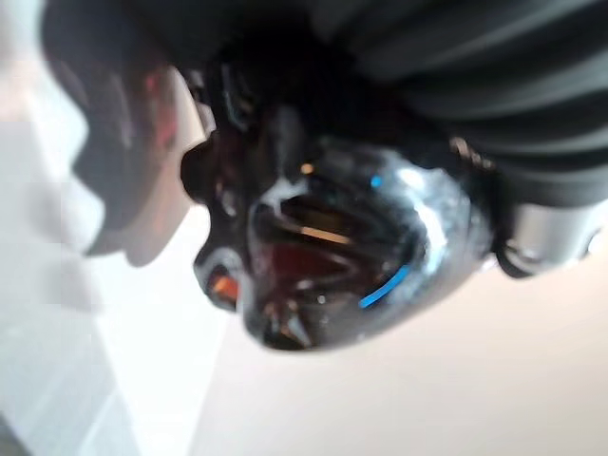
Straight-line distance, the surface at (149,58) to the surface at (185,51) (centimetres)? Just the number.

5.1

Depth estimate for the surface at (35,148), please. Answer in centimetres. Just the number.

8.1

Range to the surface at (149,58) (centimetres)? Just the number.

11.2

